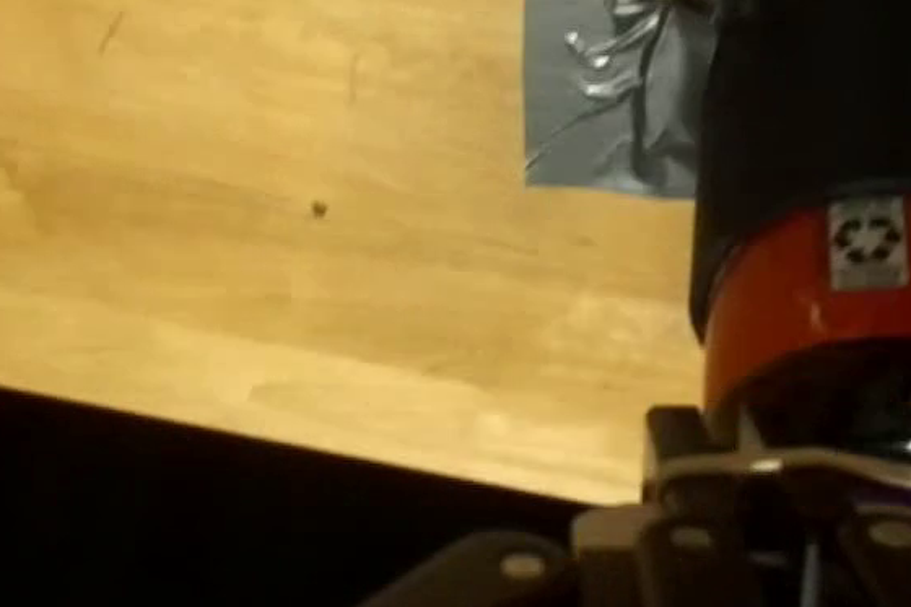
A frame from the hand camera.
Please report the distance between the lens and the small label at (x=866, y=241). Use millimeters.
About 215 mm from the camera.
